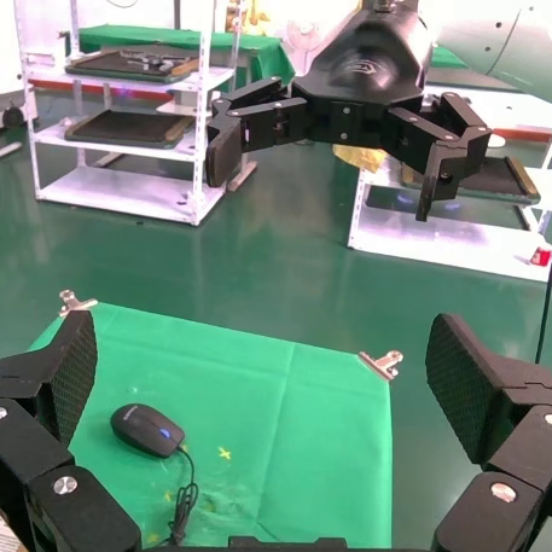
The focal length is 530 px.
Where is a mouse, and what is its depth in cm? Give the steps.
Position in the image: (140, 425)
Endpoints: (114, 413), (178, 445)
Apparent size = √((178 − 114)² + (445 − 413)²) = 72 px
True size ≈ 9.6 cm
Depth = focal length × true size ÷ apparent size = 530 × 9.6 ÷ 72 = 70.7 cm
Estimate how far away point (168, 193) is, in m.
2.983
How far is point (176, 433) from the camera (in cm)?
68.8
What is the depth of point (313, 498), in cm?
64.5
